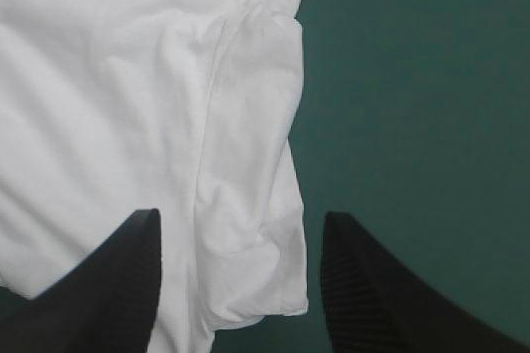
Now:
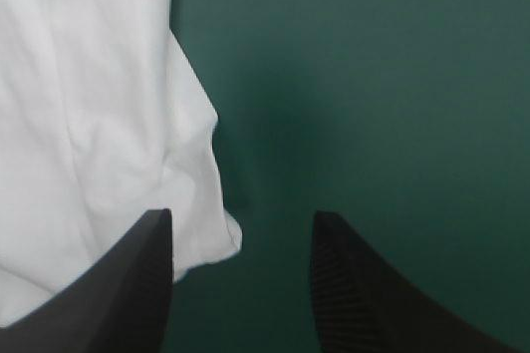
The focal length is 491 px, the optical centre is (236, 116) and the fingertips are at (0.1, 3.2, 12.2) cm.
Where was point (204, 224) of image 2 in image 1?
[286, 283]
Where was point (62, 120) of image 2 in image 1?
[195, 175]
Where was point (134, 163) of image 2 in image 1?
[240, 223]
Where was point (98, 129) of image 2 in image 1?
[219, 190]
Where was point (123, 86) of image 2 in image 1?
[246, 163]
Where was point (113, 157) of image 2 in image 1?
[226, 214]
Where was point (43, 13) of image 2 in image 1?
[206, 95]
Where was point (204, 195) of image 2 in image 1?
[289, 262]
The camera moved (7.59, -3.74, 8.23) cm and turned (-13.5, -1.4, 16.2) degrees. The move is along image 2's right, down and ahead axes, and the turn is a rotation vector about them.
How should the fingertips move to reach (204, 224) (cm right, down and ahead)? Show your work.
Same point in image 1: (286, 283)
Lens distortion: small
Corrected for the turn = (286, 283) rotated by (13.5, 1.4, -16.2) degrees = (322, 142)
Shift in x = 322 - 204 = 118 px
Pixels from centre = 322 - 236 = 86 px
Depth = (focal length * move right - pixels from centre * move ahead) / shift = (491 * 7.59 - 86 * 8.23) / 118 = (3726.69 - 707.78) / 118 = 3018.91 / 118 = 25.6 cm
Right of the camera = (x - centre x) * depth / focal length = (204 - 236) * 25.6 / 491 = -1.7 cm
Down from the camera = (y - centre y) * depth / focal length = (224 - 116) * 25.6 / 491 = 5.6 cm
Offset = (right, down, depth) - fingertips = (-1.7, 5.6, 25.6) - (0.1, 3.2, 12.2) = (-1.8, 2.4, 13.4) cm
Between the fingers? no
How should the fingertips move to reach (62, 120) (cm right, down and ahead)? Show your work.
Same point in image 1: (195, 175)
Lens distortion: small
Corrected for the turn = (195, 175) rotated by (13.5, 1.4, -16.2) degrees = (209, 68)
Shift in x = 209 - 62 = 147 px
Pixels from centre = 209 - 236 = -27 px
Depth = (focal length * move right - pixels from centre * move ahead) / shift = (491 * 7.59 - (-27) * 8.23) / 147 = (3726.69 - (-222.21)) / 147 = 3948.9 / 147 = 26.9 cm
Right of the camera = (x - centre x) * depth / focal length = (62 - 236) * 26.9 / 491 = -9.5 cm
Down from the camera = (y - centre y) * depth / focal length = (120 - 116) * 26.9 / 491 = 0.2 cm
Offset = (right, down, depth) - fingertips = (-9.5, 0.2, 26.9) - (0.1, 3.2, 12.2) = (-9.6, -3.0, 14.7) cm
Between the fingers? no
